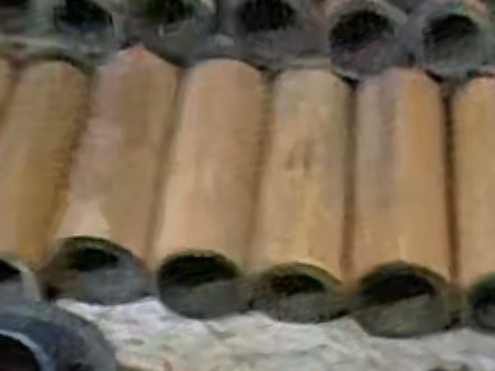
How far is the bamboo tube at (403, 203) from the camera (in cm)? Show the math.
Endpoints: (403, 68), (403, 337)
Actual size ≈ 15.7 cm
Size in the image = 337 - 68 = 269 px
Focal length ≈ 1100 px
Depth = focal length · actual size / size in the image = 1100 · 15.7 / 269 = 64.2 cm
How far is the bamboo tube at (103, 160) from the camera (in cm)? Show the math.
Endpoints: (153, 54), (90, 304)
Actual size ≈ 15.1 cm
Size in the image = √((153 - 90)² + (304 - 54)²) = 258 px
Depth = focal length · actual size / size in the image = 1100 · 15.1 / 258 = 64.4 cm
